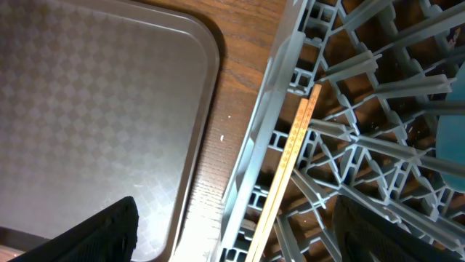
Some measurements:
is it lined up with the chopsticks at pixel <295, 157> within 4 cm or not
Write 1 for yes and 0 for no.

0

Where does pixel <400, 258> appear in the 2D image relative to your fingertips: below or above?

below

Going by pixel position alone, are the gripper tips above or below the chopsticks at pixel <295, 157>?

below

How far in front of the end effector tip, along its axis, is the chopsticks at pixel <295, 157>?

0.133 m

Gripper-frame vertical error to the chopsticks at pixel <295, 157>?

0.052 m down

